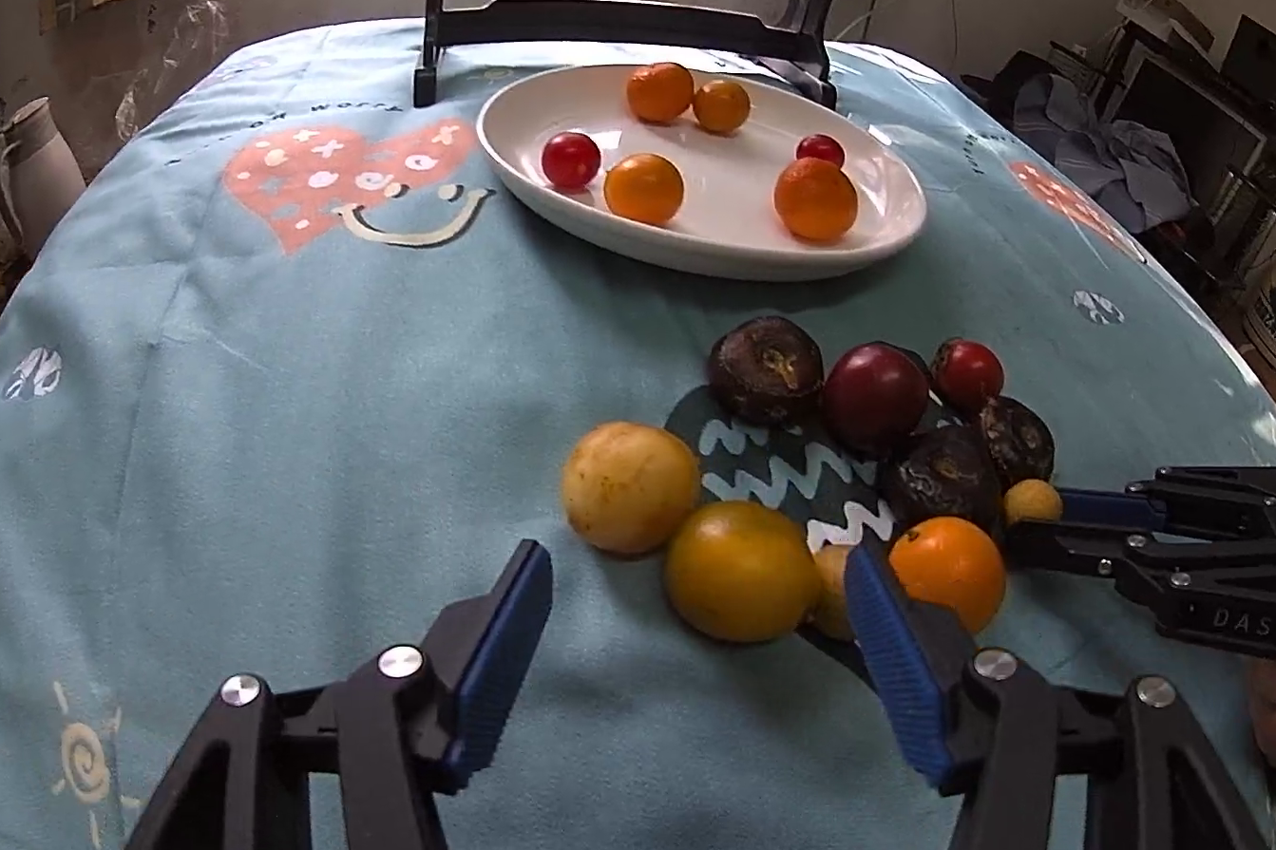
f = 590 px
**Would you say the pale yellow fruit at (630, 483) is narrower than 3 in? Answer yes or no.**
Yes.

**From the camera's view, does the light blue printed cloth at (250, 427) sit to the right or to the left of the pale yellow fruit at (630, 483)?**
Left.

